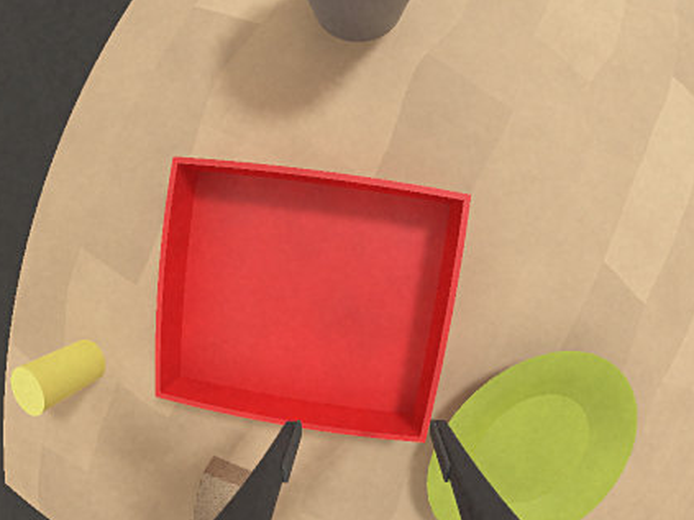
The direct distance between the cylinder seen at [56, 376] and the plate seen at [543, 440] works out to thirty-five centimetres.
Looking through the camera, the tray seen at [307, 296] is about twenty-five centimetres away.
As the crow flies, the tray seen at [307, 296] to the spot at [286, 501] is sixteen centimetres.
